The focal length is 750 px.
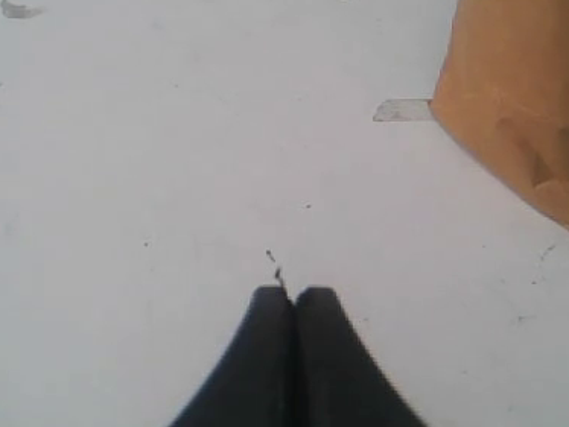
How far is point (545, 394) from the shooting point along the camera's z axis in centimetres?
28.3

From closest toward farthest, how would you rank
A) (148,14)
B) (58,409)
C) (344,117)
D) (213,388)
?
1. (213,388)
2. (58,409)
3. (344,117)
4. (148,14)

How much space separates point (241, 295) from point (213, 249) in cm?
2.9

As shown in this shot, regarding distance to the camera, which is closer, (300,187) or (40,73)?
(300,187)

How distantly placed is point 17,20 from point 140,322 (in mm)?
274

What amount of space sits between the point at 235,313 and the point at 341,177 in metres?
0.099

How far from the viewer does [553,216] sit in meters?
0.347

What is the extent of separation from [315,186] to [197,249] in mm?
69

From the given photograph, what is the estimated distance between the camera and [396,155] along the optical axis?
15.08 inches

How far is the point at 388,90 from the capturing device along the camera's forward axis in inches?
16.81

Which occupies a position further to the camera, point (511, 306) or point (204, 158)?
point (204, 158)

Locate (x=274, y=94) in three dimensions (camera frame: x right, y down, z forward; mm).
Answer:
(-6, -68, 422)

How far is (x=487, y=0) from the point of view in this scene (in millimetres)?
317

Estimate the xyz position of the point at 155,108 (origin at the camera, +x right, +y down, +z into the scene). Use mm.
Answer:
(-71, -58, 412)

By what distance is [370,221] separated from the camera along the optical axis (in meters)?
0.348

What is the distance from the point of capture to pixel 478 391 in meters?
0.283

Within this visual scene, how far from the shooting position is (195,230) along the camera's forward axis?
0.343 meters

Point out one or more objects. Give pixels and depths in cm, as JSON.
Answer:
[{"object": "table", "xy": [31, 190], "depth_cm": 36.2}]
